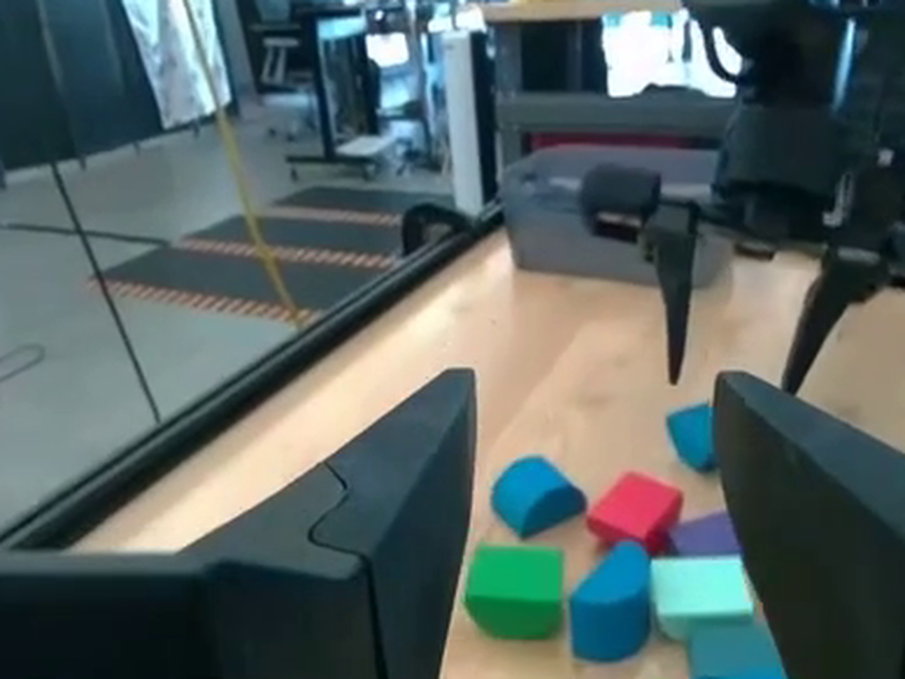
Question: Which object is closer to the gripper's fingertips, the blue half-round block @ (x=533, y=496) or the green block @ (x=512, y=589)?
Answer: green block

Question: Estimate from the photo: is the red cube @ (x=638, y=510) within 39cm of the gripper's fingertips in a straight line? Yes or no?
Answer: yes

